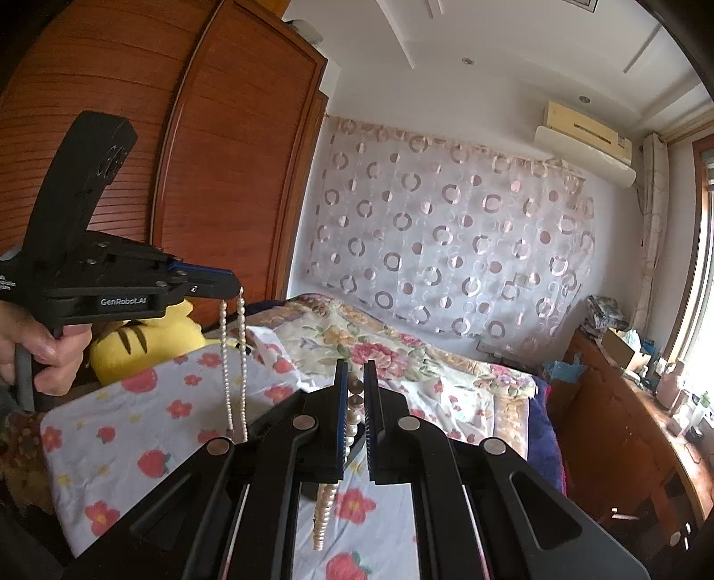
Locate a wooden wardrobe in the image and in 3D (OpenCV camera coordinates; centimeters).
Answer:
(179, 156), at (-58.9, -48.2, 68.3)

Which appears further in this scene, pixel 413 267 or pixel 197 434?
pixel 413 267

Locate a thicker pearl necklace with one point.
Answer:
(329, 504)

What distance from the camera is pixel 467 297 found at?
76.88 inches

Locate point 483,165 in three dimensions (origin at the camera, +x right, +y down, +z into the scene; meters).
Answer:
(0.935, -0.991, 1.678)

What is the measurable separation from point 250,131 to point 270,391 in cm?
100.8

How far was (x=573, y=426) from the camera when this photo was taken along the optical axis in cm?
116.7

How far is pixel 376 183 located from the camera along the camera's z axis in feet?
6.640

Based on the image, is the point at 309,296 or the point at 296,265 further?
the point at 296,265

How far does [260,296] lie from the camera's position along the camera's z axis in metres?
1.400

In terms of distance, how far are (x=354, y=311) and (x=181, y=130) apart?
48.13 inches

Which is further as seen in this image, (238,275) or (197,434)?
(238,275)

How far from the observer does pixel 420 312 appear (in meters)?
2.122

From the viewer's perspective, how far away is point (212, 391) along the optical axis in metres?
0.414

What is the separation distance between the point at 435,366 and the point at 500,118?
185.6 centimetres

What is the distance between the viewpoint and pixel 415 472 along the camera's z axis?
0.213 feet

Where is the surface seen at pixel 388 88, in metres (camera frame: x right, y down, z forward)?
(0.278, -1.791, 1.799)

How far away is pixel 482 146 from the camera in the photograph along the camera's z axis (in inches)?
64.76

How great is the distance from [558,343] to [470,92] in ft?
6.850
